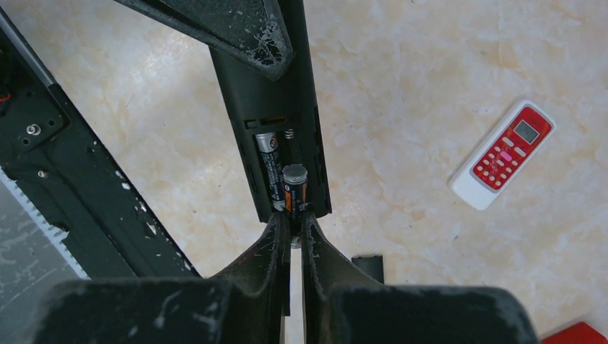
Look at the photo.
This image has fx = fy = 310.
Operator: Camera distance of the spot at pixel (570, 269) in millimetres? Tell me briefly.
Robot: That's 395 millimetres.
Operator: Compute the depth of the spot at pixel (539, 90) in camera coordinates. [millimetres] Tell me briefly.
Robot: Estimated at 361 millimetres.
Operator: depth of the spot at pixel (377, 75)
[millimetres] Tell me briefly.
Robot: Estimated at 360 millimetres.
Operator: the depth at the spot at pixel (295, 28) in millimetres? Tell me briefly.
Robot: Looks like 115 millimetres.
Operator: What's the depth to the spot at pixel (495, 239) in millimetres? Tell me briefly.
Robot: That's 389 millimetres.
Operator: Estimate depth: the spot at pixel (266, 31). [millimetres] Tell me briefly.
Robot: Approximately 104 millimetres.
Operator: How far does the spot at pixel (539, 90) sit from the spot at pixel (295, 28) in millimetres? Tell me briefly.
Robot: ~375 millimetres
